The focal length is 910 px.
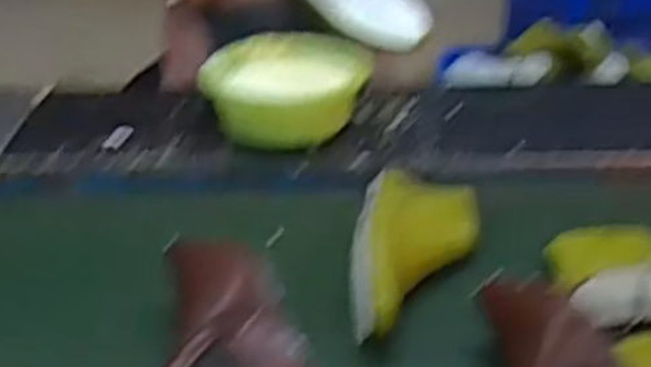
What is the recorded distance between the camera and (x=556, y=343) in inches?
26.21

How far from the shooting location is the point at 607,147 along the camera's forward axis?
1.049 metres

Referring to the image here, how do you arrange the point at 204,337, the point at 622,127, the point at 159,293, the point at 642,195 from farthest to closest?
1. the point at 622,127
2. the point at 642,195
3. the point at 159,293
4. the point at 204,337

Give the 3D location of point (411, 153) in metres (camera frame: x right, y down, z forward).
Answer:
(0.101, -0.035, 1.063)

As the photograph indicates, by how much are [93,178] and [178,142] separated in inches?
4.23

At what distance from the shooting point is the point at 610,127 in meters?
1.093

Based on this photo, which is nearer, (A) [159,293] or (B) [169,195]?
(A) [159,293]

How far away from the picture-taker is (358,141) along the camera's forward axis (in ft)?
3.538

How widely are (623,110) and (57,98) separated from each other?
2.382ft

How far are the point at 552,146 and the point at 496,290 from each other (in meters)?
0.342

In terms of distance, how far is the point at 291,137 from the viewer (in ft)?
3.463

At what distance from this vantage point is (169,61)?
1.364 metres

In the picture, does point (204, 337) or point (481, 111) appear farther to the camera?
point (481, 111)

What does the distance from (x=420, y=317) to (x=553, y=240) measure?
0.534 feet

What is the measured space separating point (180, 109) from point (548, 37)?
3.083 ft

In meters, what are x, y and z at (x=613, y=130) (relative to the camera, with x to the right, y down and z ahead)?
(0.343, -0.063, 1.083)

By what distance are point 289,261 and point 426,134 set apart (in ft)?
0.880

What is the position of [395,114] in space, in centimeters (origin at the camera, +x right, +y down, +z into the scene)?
(8.8, -8.6, 114.4)

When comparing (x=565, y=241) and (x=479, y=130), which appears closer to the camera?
(x=565, y=241)

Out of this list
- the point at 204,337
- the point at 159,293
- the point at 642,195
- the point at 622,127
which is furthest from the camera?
the point at 622,127

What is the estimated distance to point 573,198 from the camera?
0.977 metres

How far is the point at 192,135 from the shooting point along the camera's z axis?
1090 millimetres

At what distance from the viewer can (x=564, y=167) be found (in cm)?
102.4
